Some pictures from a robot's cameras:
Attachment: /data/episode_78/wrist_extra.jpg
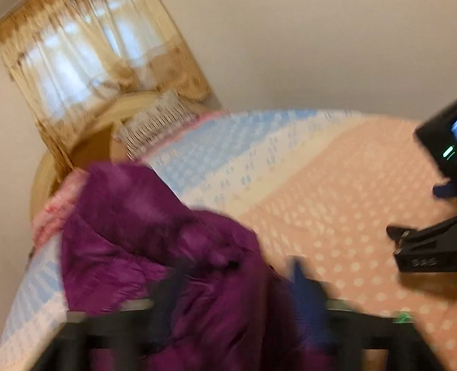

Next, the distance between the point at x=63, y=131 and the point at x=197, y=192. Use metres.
1.537
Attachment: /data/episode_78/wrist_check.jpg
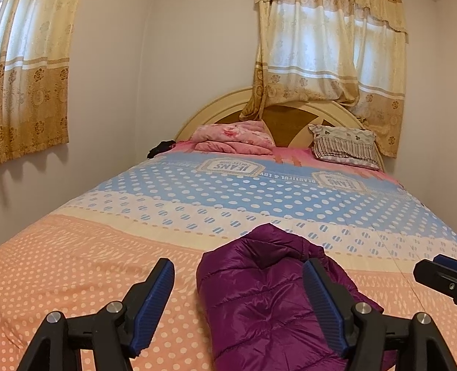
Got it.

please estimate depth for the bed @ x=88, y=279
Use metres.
0.345
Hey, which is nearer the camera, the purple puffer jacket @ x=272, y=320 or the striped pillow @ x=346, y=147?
purple puffer jacket
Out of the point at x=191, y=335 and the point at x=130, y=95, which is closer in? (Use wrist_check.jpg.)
point at x=191, y=335
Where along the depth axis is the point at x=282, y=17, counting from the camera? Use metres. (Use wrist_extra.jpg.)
1.210
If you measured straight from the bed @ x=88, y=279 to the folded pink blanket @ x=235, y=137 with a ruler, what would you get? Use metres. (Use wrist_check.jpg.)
1.292
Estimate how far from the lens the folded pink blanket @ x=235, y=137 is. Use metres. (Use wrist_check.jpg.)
1.497
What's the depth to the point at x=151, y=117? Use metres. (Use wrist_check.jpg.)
2.114
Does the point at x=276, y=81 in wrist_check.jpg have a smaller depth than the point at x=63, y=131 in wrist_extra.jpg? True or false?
false
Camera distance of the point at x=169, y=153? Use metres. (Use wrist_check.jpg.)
1.457
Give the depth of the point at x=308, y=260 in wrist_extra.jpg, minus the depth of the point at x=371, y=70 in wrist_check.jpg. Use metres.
-1.283
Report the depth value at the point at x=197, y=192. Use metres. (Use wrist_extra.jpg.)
0.527
